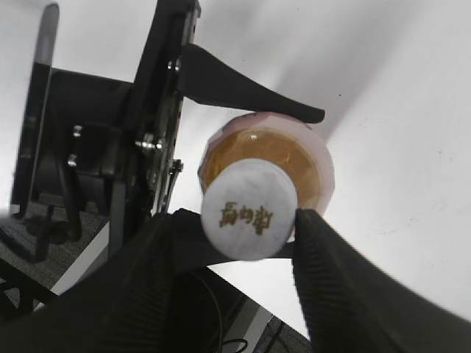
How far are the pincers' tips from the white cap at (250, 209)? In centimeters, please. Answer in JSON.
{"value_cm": 1.8}
